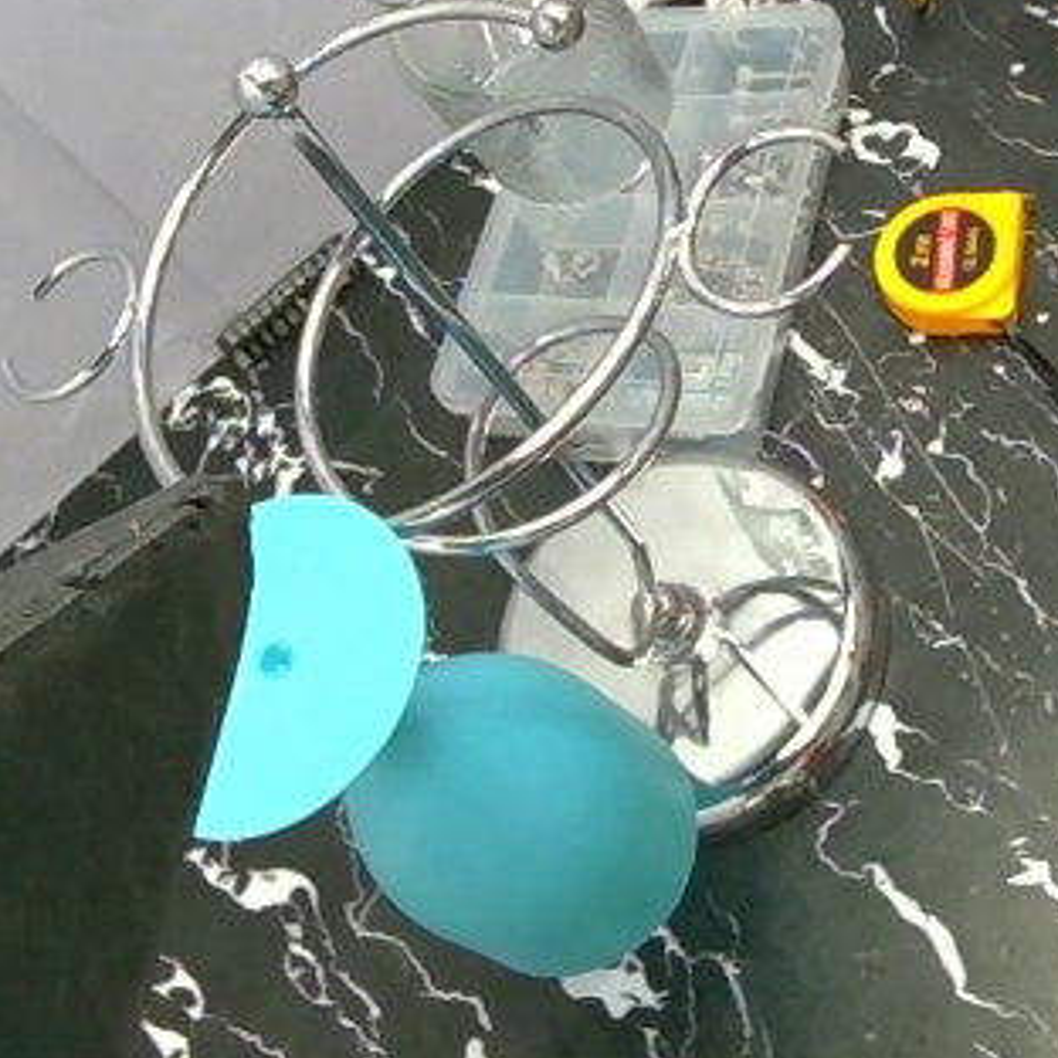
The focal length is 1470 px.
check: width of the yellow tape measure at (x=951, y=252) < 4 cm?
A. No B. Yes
A
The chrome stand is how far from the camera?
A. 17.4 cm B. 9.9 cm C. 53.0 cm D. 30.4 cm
C
